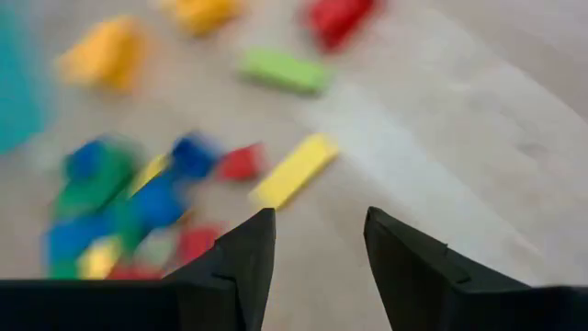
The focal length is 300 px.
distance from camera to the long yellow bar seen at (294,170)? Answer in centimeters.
roughly 24.3 centimeters
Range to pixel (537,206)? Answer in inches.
roughly 8.6 inches
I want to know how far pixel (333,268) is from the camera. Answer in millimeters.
roughly 241 millimeters
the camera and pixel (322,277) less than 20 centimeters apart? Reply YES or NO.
NO
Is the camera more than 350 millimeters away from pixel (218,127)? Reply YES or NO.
NO
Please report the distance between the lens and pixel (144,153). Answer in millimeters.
roughly 286 millimeters
